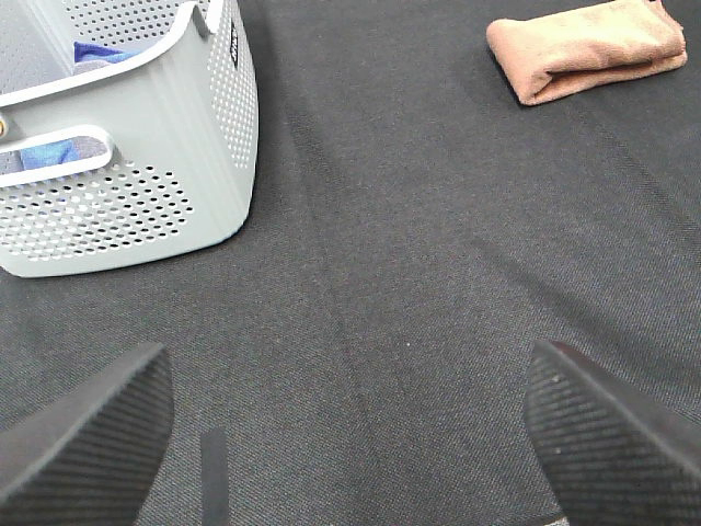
larger camera distance the surface at (437, 403) or the surface at (459, 221): surface at (459, 221)
the surface at (521, 471) distance from lens (inches): 13
measured depth of the surface at (152, 135) (inches): 14
farther of the surface at (547, 438) and the surface at (54, 316): surface at (54, 316)
lens-to-surface at (98, 319) distance (inches): 17
line length the surface at (521, 471) to the surface at (547, 438) (inches): 10
